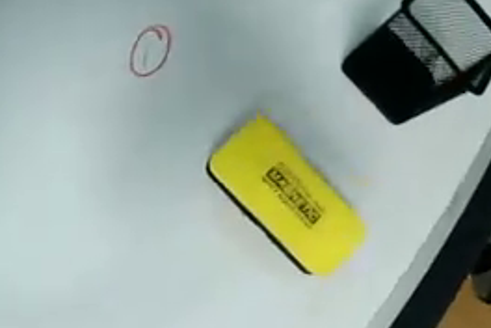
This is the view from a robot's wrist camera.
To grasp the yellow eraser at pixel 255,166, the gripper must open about 2.0 inches.
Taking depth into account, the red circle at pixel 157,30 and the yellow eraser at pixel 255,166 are 5.2 inches apart.
